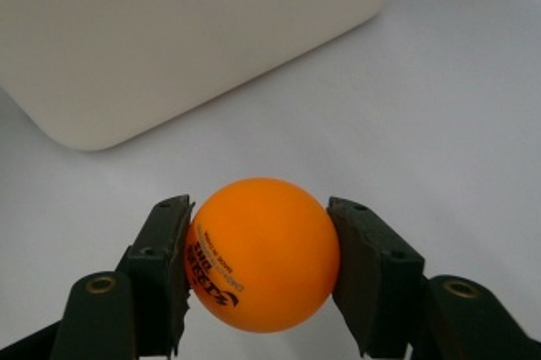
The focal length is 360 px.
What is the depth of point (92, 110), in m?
0.18
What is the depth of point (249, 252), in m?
0.08
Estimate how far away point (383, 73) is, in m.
0.23
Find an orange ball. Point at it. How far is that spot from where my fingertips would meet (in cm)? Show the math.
Where the fingertips would meet: at (251, 217), depth ≈ 11.2 cm
Orange ball: at (260, 244), depth ≈ 7.8 cm
Ahead = object depth - fingertip depth = 7.8 - 11.2 = -3.4 cm
Right of the fingertips ≈ -0.1 cm
Down from the fingertips ≈ 0.4 cm
Straight-line distance = √(ahead² + right² + down²) = √((-3.4)² + (-0.1)² + 0.4²) = 3.4 cm
